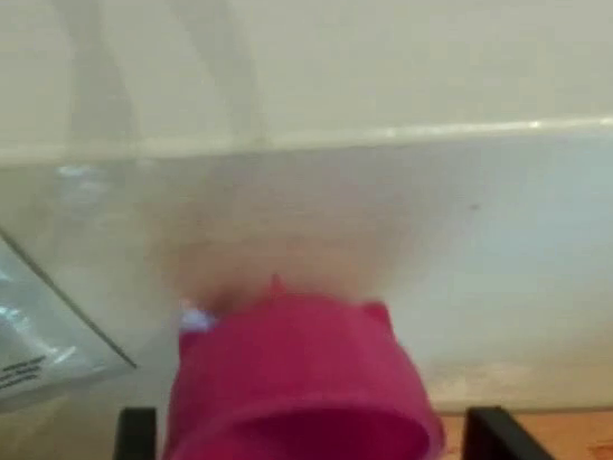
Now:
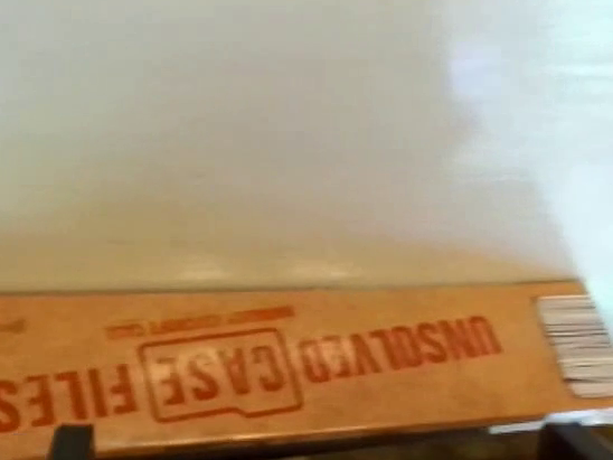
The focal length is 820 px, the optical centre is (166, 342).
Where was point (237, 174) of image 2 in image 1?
out of view
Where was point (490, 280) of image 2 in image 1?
out of view
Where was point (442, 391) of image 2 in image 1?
out of view
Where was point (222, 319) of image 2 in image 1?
out of view
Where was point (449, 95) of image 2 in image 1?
out of view
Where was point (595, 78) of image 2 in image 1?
out of view
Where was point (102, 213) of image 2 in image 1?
out of view
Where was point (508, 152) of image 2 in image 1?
out of view
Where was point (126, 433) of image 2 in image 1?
out of view
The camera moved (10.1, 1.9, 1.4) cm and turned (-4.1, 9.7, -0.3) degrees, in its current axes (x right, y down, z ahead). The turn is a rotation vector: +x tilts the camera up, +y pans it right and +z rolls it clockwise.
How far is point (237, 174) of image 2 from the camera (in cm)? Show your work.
In image 1: out of view, so can't triangulate
Depth ≈ 21.8 cm
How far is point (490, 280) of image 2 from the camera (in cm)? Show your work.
In image 1: out of view, so can't triangulate
Depth ≈ 29.6 cm
